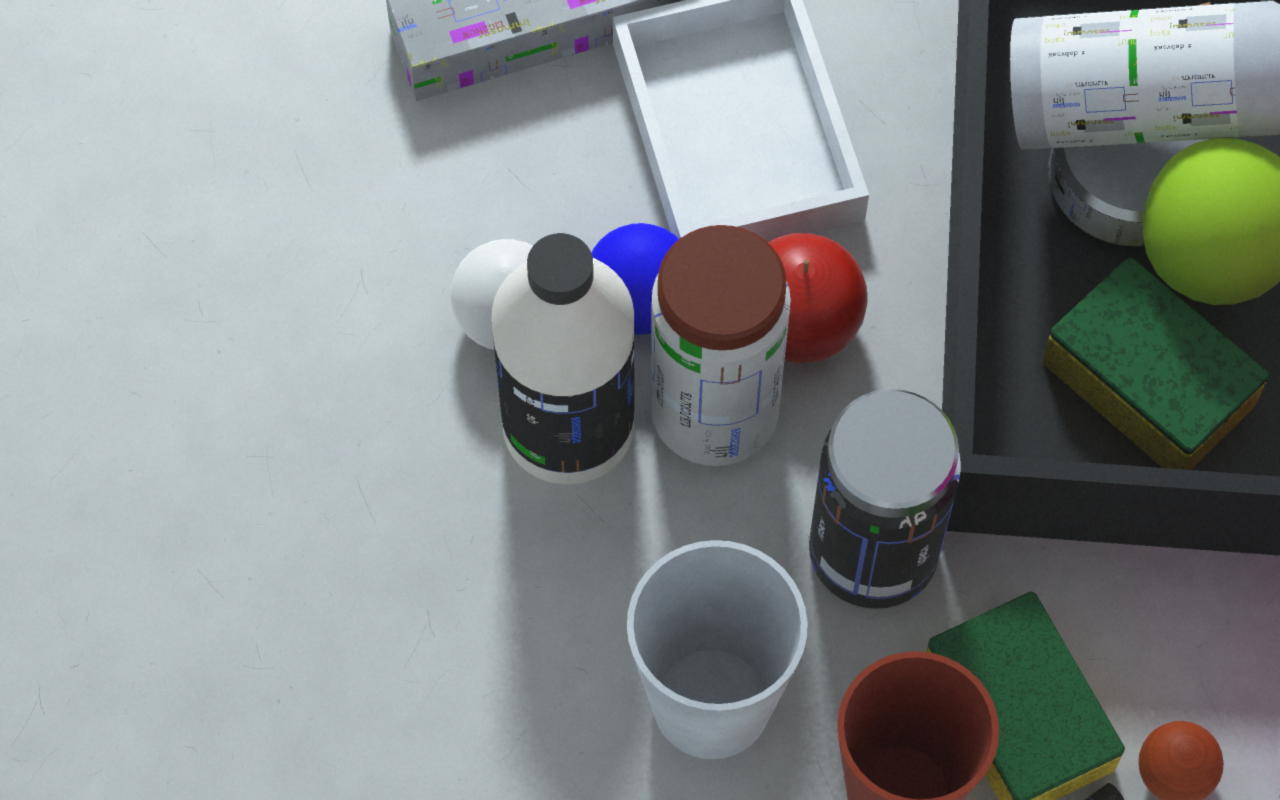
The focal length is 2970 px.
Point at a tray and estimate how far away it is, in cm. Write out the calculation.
Location: (739, 117)
Opposite edges: (645, 147), (832, 89)
Size in the image = sqrt((832 - 645)^2 + (147 - 89)^2) = 196 px
True size: about 10.3 cm
Distance from the camera = focal length * true size / size in the image = 2970 * 10.3 / 196 = 156.1 cm
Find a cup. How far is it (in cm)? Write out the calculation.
Location: (916, 730)
Opposite edges: (837, 725), (998, 725)
Size in the image = 998 - 837 = 161 px
True size: about 7.2 cm
Distance from the camera = focal length * true size / size in the image = 2970 * 7.2 / 161 = 132.8 cm
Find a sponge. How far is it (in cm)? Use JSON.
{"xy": [1034, 702], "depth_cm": 140.7}
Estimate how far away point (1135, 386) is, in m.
1.466
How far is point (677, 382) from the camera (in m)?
1.412
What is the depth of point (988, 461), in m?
1.412
